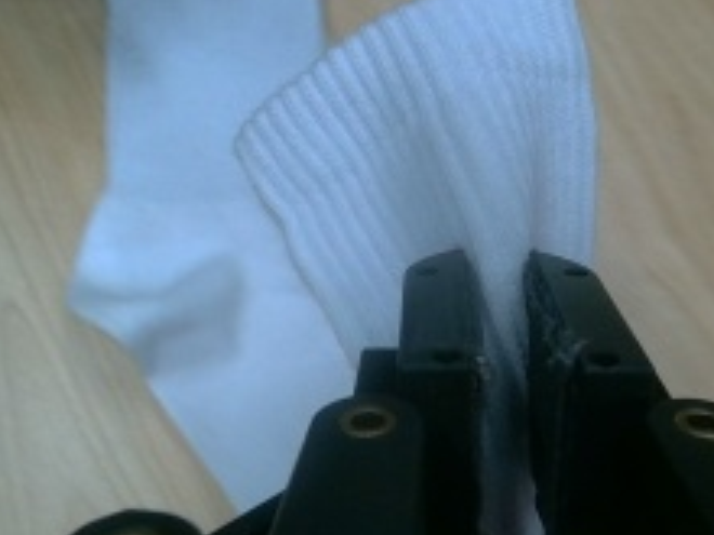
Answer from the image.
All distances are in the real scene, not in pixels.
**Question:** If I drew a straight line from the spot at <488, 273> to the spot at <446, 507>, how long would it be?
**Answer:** About 1.4 inches.

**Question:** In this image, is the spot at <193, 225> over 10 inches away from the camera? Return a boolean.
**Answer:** False

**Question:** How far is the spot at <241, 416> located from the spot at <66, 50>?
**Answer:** About 5.4 inches.

